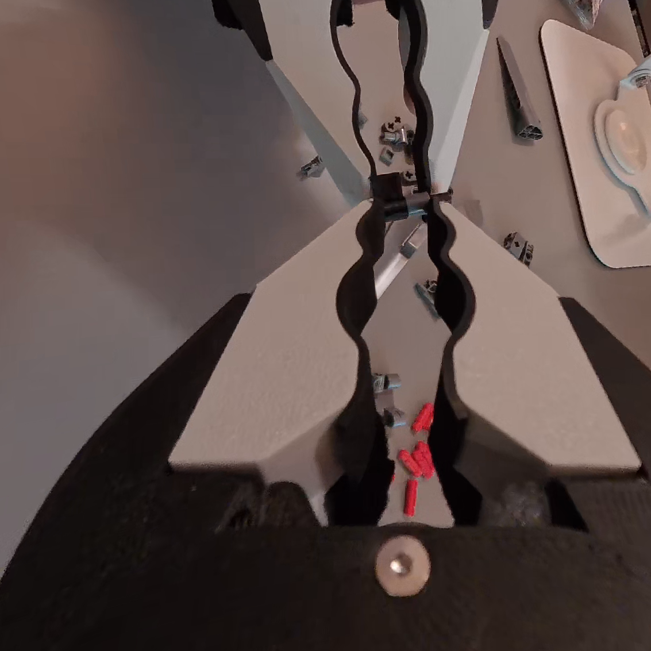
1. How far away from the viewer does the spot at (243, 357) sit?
The spot at (243, 357) sits about 8.5 cm away.
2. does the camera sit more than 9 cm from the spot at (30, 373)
Yes.
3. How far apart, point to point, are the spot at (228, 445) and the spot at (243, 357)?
It comes to 1.6 cm.
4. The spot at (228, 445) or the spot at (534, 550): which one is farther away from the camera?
I'd go with the spot at (228, 445).
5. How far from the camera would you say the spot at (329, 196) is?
That's 23.7 cm.
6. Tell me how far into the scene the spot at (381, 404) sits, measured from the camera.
About 23.6 cm.
